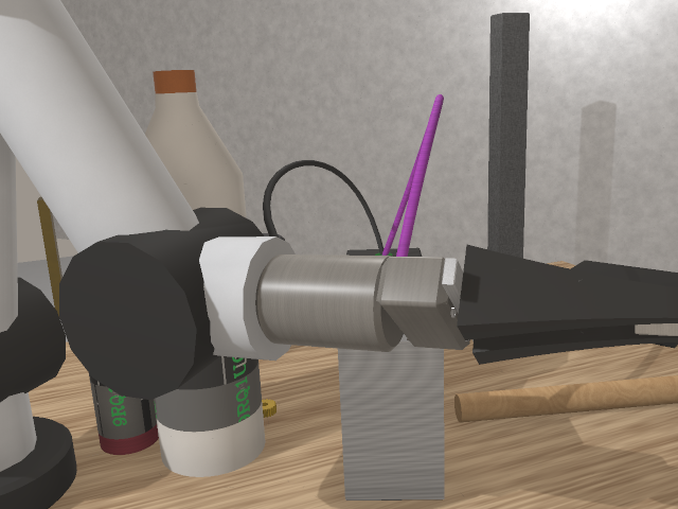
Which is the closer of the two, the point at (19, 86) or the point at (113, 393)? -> the point at (19, 86)
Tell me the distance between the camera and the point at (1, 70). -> 0.351 m
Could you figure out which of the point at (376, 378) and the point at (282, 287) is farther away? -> the point at (376, 378)
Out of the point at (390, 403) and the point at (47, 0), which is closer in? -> the point at (47, 0)
